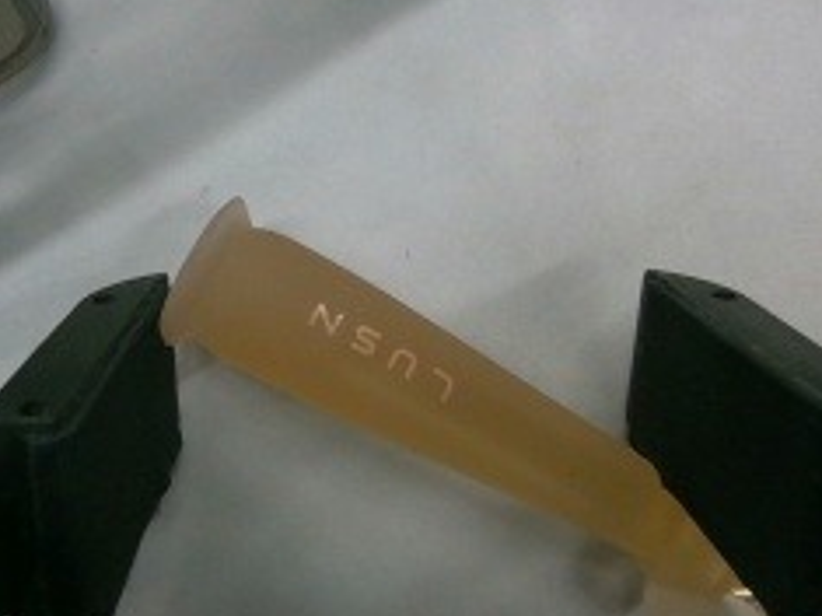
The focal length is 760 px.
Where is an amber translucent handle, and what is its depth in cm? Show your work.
Location: (267, 302)
Edges: (187, 260), (726, 592)
Size in pixels = √((726 − 187)² + (592 − 260)²) = 633 px
True size ≈ 7.5 cm
Distance = focal length × true size ÷ size in pixels = 760 × 7.5 ÷ 633 = 9.0 cm
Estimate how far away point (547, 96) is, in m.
0.116
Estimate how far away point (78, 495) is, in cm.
6.4
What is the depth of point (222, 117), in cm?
11.4
